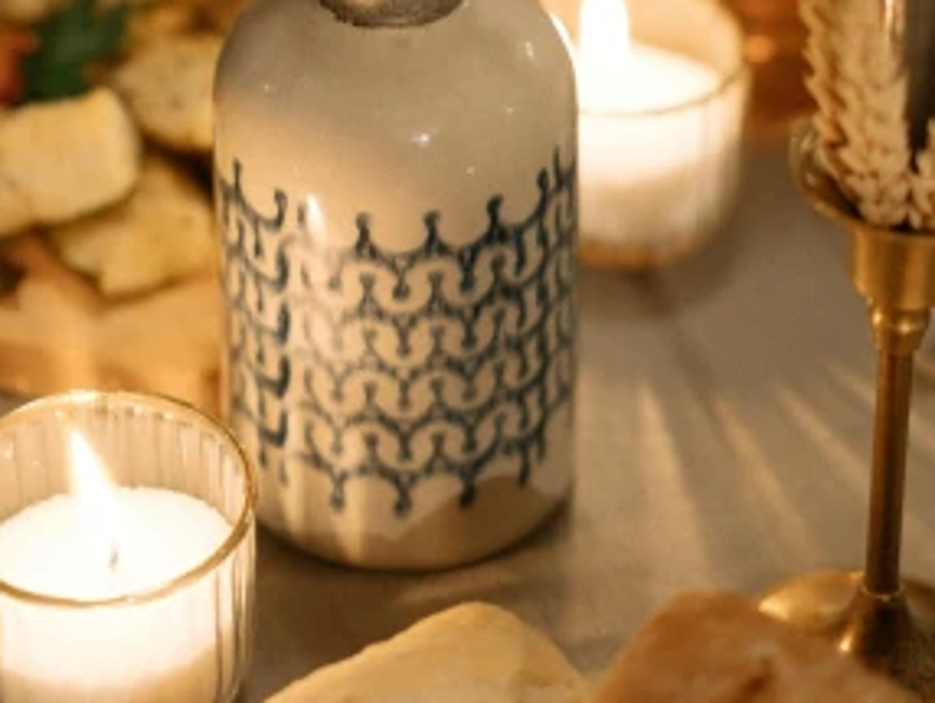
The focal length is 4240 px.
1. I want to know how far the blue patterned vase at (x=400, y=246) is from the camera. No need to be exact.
92 cm.
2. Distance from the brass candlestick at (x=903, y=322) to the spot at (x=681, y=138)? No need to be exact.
17 cm.
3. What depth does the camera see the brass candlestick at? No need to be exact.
87 cm.
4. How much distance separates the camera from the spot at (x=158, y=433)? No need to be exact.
93 cm.
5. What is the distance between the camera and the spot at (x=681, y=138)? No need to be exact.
103 cm.
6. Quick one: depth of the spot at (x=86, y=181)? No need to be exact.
103 cm.
